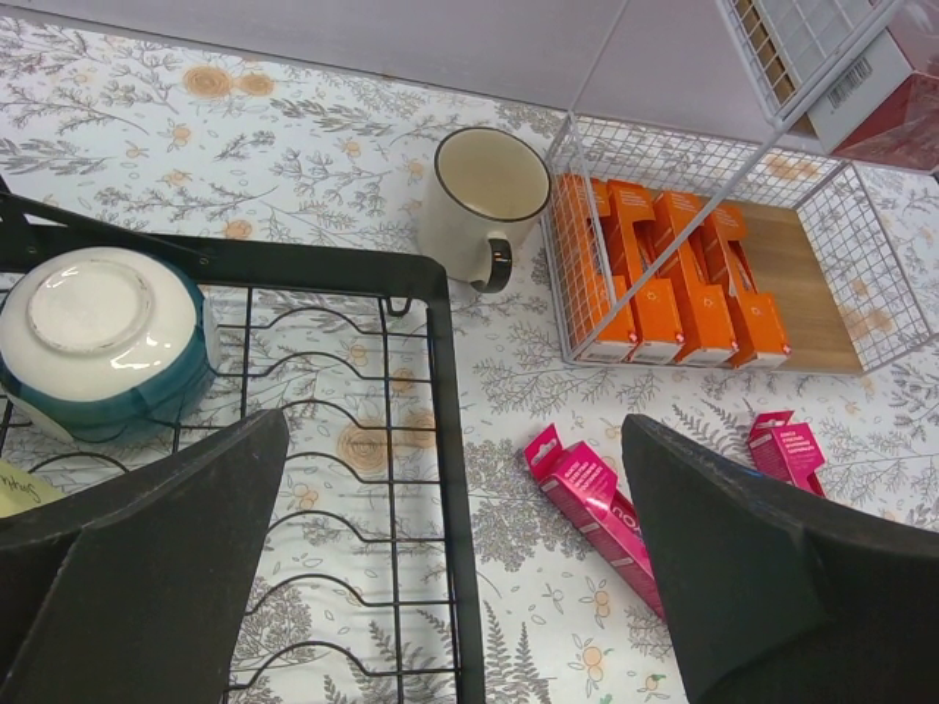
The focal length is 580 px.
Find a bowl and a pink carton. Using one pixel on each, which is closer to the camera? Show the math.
Bowl: pixel (109, 336), depth ≈ 29.0 cm
Pink carton: pixel (784, 448), depth ≈ 43.7 cm
Compare the depths: 29.0 < 43.7
Closer to the camera: bowl
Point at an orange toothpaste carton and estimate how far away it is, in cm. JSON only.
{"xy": [631, 223], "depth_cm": 48.5}
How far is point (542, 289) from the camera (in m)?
0.49
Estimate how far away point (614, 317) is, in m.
0.40
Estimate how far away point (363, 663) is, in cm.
33.1
